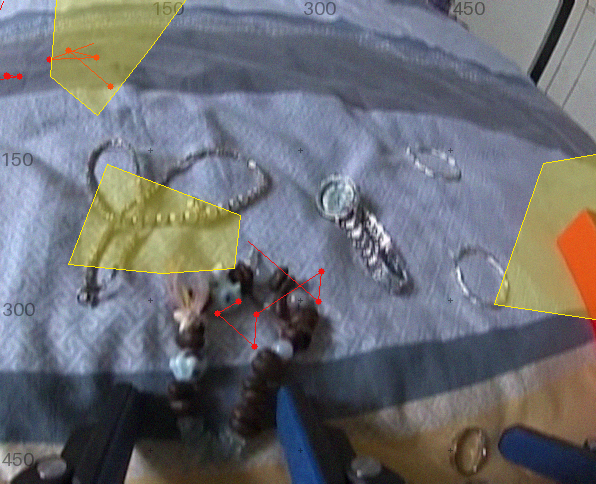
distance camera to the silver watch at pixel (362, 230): 19.7 cm
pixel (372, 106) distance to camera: 29.4 cm
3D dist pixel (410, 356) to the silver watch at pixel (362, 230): 6.8 cm
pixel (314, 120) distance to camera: 25.1 cm
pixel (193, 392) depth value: 11.3 cm
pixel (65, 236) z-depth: 13.8 cm
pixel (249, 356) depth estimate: 13.0 cm
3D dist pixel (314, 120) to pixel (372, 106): 7.0 cm
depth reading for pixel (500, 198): 26.4 cm
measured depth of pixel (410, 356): 15.6 cm
